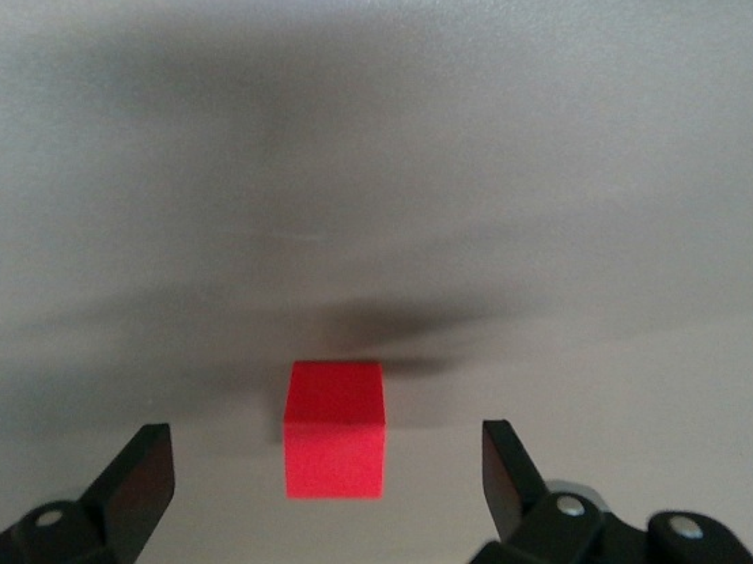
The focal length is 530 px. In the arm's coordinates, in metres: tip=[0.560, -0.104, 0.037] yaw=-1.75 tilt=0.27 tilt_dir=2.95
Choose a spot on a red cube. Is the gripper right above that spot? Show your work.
Red cube: at (335, 446)
Going straight down, the gripper lands at: (334, 352)
Offset right in the picture ≈ 0.001 m
Offset up in the picture ≈ -0.016 m
Picture right, in the arm's axes = (cos(yaw), sin(yaw)) = (cos(-1.75), sin(-1.75)) = (-0.178, -0.984)
Picture up, in the arm's axes = (-sin(yaw), cos(yaw)) = (0.984, -0.178)
Move = offset right · picture right + offset up · picture up = 0.001 · (-0.178, -0.984) + (-0.016) · (0.984, -0.178) = (-0.016, 0.002) m
Target = tip + move = (0.560, -0.104) + (-0.016, 0.002) = (0.544, -0.102) m
Length of the move = √((-0.016)² + 0.002²) = 0.016 m
Lined up (within 0.02 m)? 0.016 < 0.02, so yes
